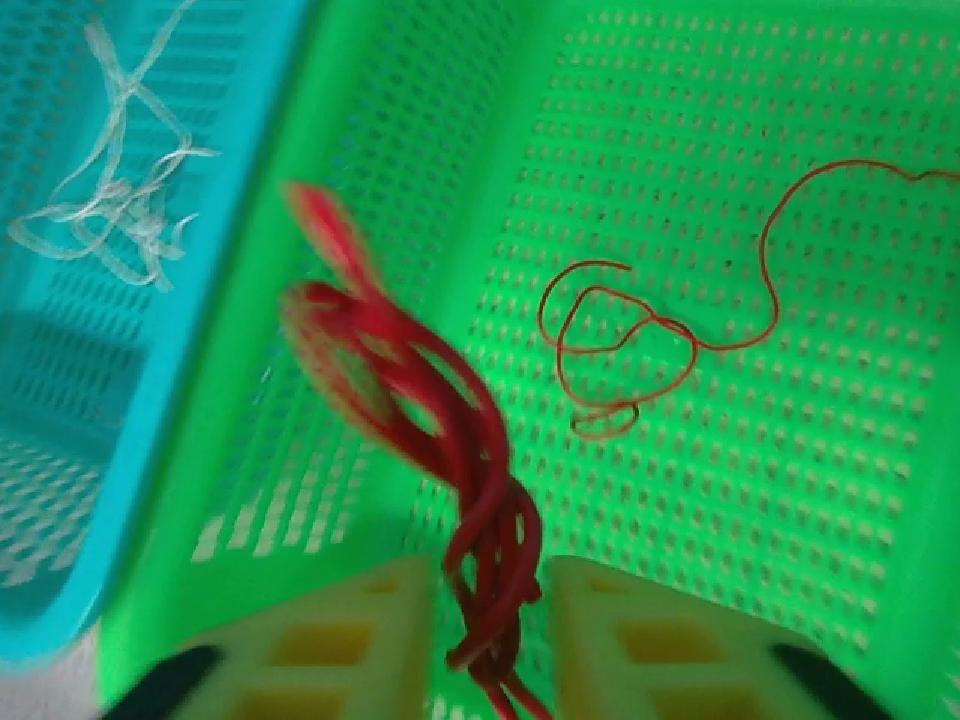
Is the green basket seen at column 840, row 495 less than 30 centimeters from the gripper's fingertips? Yes.
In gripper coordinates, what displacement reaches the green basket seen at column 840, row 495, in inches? Right 4.8 inches, down 2.2 inches and forward 3.6 inches.
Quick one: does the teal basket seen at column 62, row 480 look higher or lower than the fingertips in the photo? Higher.
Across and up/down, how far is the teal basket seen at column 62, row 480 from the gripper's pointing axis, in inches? Left 7.2 inches and down 3.3 inches.
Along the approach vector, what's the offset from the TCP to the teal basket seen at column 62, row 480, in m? 0.134 meters.
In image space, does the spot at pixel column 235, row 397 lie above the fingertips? Yes.
